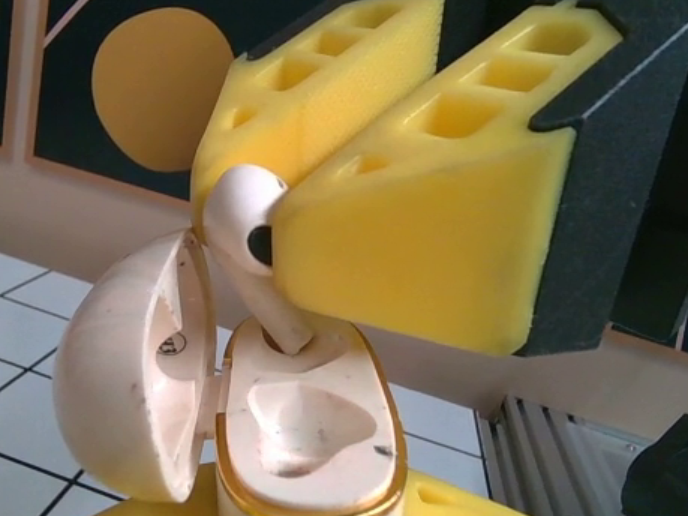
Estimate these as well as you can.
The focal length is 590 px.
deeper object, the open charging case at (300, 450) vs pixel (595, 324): Pixel (595, 324)
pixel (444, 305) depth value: 83 millimeters
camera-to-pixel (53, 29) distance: 657 millimeters
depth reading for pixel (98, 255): 718 millimeters
